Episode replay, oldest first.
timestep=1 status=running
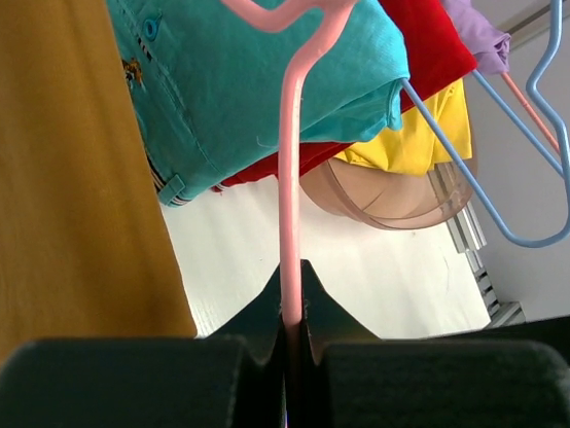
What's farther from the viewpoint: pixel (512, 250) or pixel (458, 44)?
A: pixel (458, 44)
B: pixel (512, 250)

B

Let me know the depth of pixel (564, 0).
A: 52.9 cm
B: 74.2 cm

A

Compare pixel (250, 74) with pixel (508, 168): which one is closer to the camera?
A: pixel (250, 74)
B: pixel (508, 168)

A

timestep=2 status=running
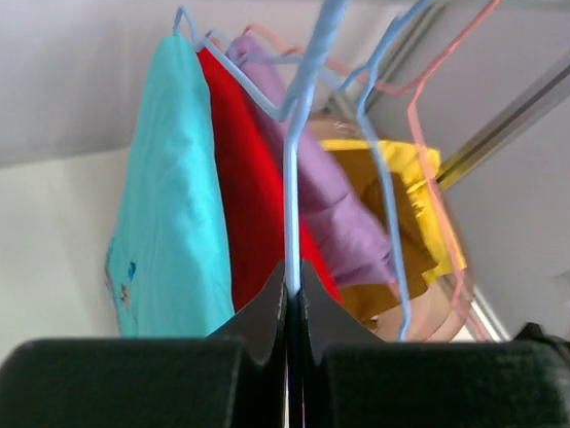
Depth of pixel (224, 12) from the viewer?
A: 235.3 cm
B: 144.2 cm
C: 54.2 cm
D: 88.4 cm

C

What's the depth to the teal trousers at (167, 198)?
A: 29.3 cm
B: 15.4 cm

A

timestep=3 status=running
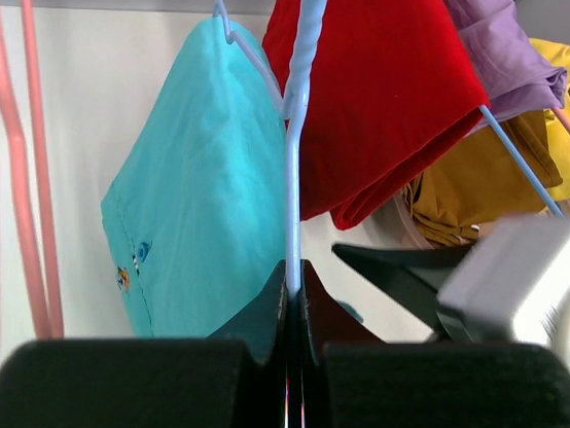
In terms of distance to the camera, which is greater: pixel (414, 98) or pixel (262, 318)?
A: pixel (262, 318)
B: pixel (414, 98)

B

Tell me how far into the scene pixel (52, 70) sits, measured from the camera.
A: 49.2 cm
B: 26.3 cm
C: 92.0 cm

A

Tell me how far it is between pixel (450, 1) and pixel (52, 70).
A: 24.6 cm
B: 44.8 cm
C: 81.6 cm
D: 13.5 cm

B

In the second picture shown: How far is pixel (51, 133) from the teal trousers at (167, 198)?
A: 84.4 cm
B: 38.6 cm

B

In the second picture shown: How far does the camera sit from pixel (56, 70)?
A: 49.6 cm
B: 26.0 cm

A

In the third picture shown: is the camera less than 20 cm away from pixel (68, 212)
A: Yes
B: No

B

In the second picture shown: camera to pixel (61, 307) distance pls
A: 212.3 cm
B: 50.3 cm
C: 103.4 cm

B

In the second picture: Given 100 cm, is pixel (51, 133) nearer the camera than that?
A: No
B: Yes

B

